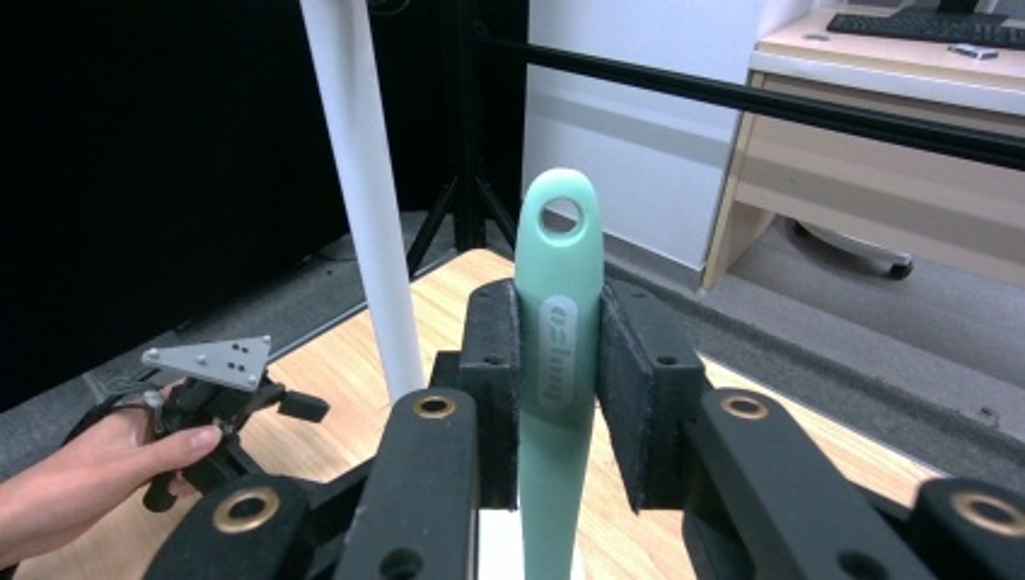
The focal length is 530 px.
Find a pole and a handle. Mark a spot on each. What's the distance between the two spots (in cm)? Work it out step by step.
Pole: at (363, 192), depth ≈ 18.0 cm
Handle: at (557, 327), depth ≈ 10.3 cm
Offset across the image ≈ 7.2 cm
Depth offset = 18.0 − 10.3 = 7.7 cm
Distance = √(offset across the image² + depth offset²) = √(7.2² + 7.7²) = 10.5 cm
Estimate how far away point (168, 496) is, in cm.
41.4
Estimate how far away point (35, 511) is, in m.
0.324
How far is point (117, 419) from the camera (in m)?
0.364
